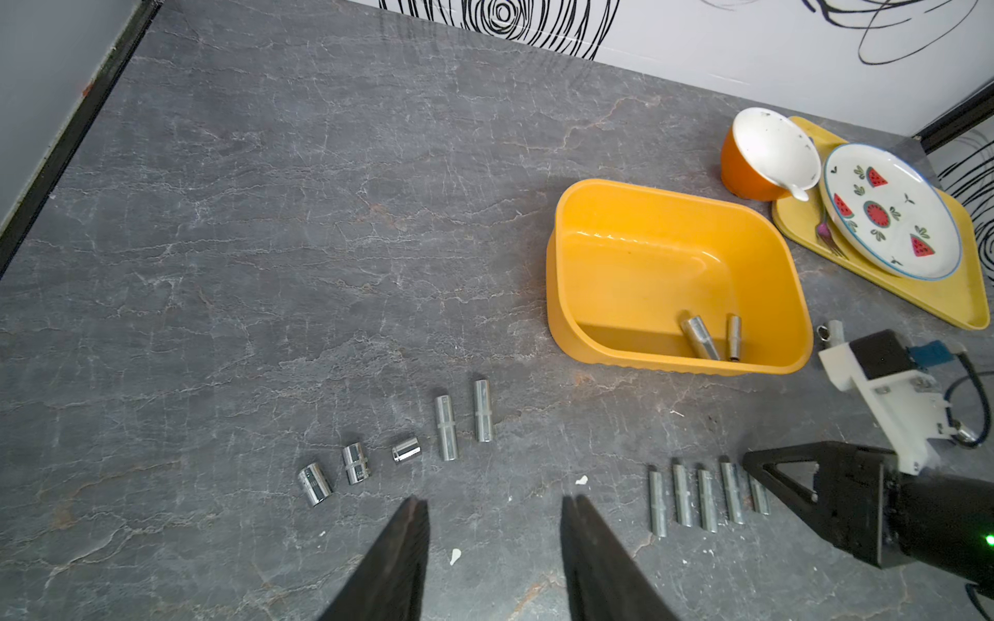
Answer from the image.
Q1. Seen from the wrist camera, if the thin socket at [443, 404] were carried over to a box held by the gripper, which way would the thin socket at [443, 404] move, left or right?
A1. right

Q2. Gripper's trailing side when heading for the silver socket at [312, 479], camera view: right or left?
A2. right

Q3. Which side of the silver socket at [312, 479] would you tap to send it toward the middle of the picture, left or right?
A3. left

